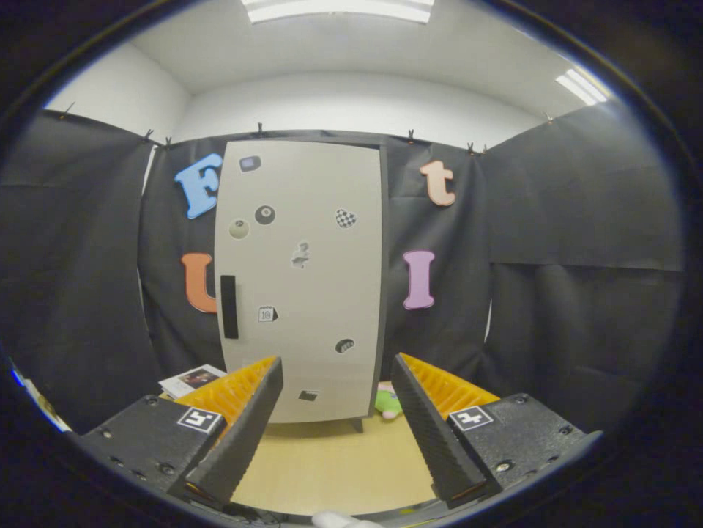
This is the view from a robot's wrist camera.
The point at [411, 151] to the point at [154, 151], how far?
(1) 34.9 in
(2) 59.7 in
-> 2
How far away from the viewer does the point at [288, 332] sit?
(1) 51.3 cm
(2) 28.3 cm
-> 1
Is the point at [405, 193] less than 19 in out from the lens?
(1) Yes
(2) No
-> 2
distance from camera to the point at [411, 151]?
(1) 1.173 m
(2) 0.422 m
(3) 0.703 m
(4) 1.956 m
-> 1
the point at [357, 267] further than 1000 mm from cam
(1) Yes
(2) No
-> 2
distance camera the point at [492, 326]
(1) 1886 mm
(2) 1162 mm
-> 2
